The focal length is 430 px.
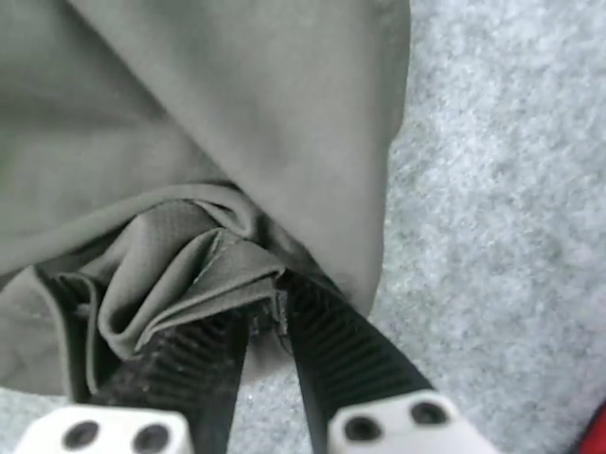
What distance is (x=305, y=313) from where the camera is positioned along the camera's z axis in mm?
109

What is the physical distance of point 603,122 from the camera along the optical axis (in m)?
0.114

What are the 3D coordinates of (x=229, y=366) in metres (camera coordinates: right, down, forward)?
(-0.015, 0.033, 0.096)

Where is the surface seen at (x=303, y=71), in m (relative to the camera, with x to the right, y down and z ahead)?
(0.001, -0.035, 0.101)

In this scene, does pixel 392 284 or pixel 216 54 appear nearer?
pixel 216 54

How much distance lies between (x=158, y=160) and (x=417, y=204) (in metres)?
0.071

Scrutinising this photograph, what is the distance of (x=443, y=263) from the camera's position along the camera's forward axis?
0.126 meters

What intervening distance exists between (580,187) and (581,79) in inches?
1.15

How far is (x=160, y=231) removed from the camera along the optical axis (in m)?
0.111

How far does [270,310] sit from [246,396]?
3.8cm

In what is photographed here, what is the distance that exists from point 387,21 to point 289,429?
0.410 feet

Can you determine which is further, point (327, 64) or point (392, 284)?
point (392, 284)

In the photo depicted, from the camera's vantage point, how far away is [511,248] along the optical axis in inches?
4.92

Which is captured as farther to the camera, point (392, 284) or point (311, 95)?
point (392, 284)

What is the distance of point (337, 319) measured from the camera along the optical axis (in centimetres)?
10.4

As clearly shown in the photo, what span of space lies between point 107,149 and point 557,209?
0.403 feet

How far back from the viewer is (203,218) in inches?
4.54

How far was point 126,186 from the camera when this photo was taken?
0.112 m

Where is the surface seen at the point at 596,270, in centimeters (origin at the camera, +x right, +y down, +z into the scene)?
(8.8, 1.5, 12.8)

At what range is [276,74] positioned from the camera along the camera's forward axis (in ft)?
0.336

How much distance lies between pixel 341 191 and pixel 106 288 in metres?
0.068
